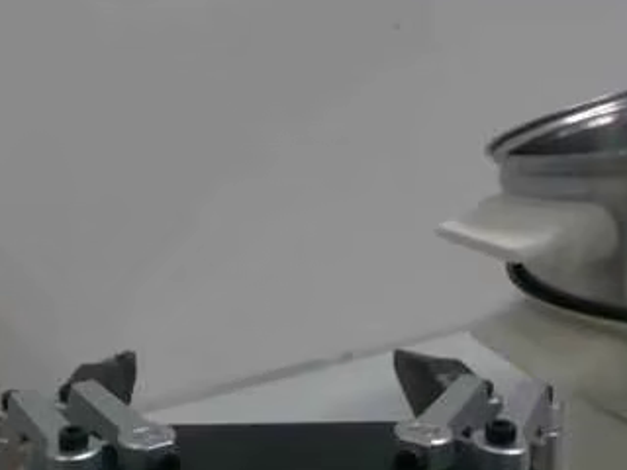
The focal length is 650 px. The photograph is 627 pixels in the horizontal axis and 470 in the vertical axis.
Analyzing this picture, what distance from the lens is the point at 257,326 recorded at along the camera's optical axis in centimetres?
69.4

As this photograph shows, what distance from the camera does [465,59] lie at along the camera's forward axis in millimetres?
657

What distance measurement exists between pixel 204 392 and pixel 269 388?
82 mm

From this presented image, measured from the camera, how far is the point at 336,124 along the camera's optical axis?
659 millimetres

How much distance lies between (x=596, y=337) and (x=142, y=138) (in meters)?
0.478

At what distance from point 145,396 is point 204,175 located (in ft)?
0.833

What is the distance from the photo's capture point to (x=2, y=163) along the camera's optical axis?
25.04 inches

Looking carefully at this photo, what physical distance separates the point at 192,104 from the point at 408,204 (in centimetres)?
24.4

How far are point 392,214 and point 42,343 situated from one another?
403 mm

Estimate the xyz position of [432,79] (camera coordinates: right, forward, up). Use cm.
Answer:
(11.6, 65.8, 15.6)

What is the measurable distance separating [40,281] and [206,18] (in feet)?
1.073

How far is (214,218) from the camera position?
0.667 metres

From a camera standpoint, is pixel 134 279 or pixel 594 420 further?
pixel 134 279

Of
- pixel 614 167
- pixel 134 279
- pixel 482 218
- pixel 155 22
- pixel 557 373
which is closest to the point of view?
pixel 614 167

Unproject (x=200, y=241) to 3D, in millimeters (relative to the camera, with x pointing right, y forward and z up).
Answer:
(-120, 671, -7)

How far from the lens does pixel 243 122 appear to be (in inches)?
25.58

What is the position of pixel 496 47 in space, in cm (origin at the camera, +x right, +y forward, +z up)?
(17.9, 65.7, 18.6)

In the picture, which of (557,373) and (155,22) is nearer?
(557,373)

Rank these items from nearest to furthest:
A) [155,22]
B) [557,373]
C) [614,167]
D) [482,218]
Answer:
[614,167]
[557,373]
[482,218]
[155,22]

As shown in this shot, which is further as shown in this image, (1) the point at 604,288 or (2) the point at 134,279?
(2) the point at 134,279

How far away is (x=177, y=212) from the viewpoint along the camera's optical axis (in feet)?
2.173

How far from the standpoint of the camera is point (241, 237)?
67.4cm

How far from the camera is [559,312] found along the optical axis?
32.1cm
